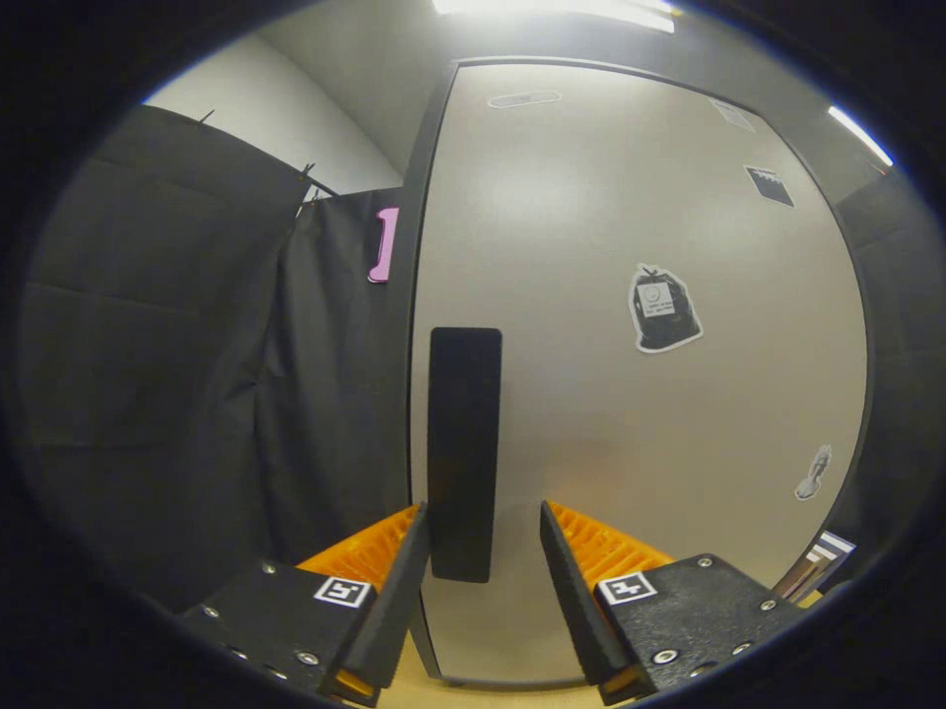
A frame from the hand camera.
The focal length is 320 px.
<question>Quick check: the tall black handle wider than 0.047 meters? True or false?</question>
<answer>False.</answer>
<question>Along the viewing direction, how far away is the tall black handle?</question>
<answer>0.130 meters.</answer>
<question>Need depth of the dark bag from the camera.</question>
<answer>0.151 meters.</answer>
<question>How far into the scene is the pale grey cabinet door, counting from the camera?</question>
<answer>0.150 meters.</answer>
